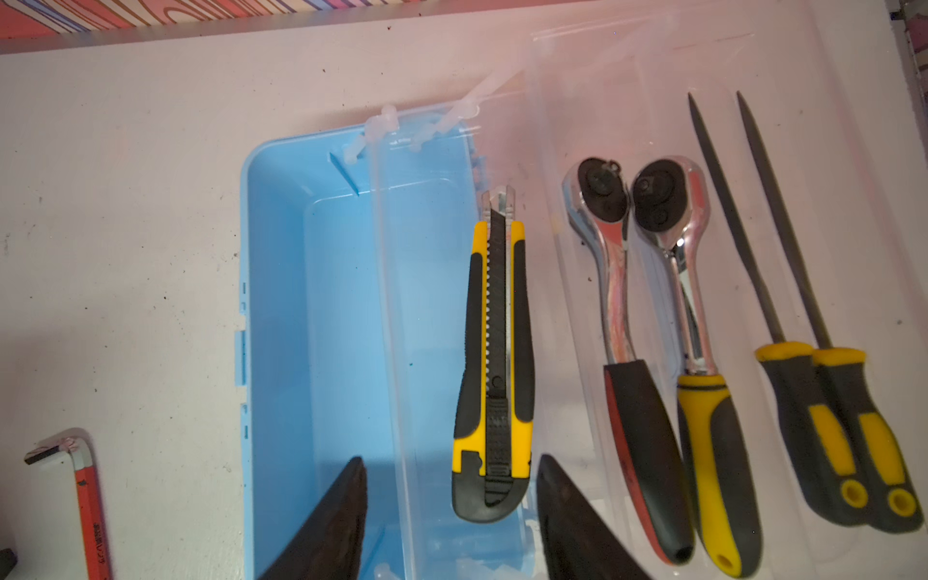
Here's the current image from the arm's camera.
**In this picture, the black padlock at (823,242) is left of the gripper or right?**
black padlock not visible

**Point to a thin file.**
(823,431)

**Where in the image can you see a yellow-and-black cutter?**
(494,352)

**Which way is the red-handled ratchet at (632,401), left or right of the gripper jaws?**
right

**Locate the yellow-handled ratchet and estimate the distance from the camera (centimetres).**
(708,427), 11.9cm

